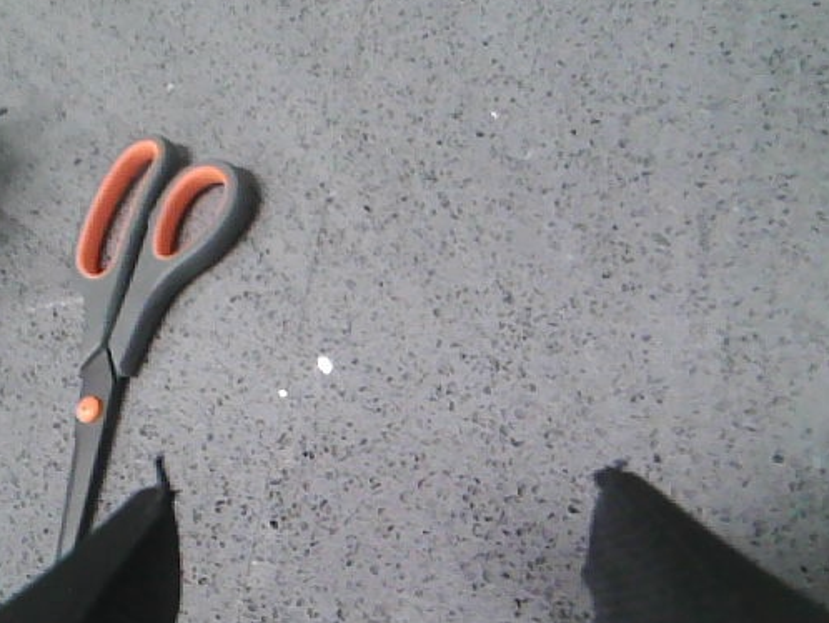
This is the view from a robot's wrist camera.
If I'm looking through this camera, how far away is the scissors at pixel (129, 292), in mm? Tell me briefly.
Maybe 320 mm.
How should I move, left or right, to get my gripper in line with the scissors at pixel (129, 292)? Tell me briefly.
My answer: left.
